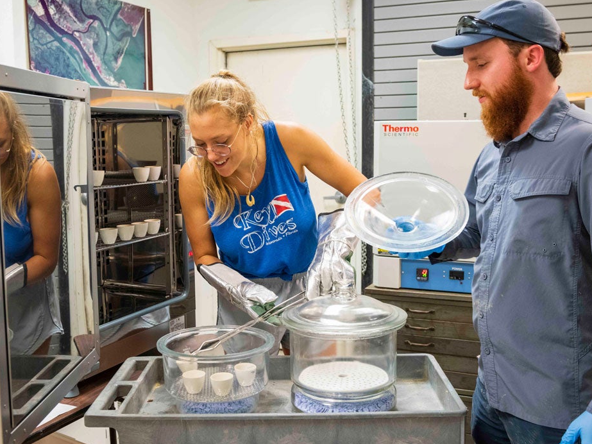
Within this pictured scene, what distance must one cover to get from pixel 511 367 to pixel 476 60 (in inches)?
32.1

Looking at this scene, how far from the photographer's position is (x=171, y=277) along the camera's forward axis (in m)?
2.68

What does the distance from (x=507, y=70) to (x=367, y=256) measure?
274 centimetres

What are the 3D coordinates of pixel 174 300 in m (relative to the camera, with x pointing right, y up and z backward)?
(-0.56, -0.36, -2.64)

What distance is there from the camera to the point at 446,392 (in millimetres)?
1361

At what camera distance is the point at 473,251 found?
183 cm

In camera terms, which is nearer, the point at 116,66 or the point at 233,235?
the point at 233,235

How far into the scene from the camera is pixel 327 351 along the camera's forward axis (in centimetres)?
145

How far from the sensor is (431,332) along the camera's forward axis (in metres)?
3.35

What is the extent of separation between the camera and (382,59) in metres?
4.04

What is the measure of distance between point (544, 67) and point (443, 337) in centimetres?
211

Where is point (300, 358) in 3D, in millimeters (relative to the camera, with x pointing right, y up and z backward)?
(11, -343, -1448)

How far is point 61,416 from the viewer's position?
171 cm

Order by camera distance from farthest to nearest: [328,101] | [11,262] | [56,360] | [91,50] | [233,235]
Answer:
[328,101] > [91,50] > [233,235] > [56,360] > [11,262]

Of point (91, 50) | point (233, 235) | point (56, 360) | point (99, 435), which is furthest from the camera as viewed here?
point (91, 50)

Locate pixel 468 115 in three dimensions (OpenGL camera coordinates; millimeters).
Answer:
(994, 615, -3334)

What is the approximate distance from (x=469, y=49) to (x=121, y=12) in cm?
280

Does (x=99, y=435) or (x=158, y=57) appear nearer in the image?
(x=99, y=435)

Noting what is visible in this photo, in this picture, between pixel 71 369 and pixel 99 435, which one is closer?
pixel 71 369

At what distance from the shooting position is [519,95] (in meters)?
1.51

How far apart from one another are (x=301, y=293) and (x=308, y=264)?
17.8 inches

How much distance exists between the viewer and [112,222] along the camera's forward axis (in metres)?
2.51

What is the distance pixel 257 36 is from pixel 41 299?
3.34m
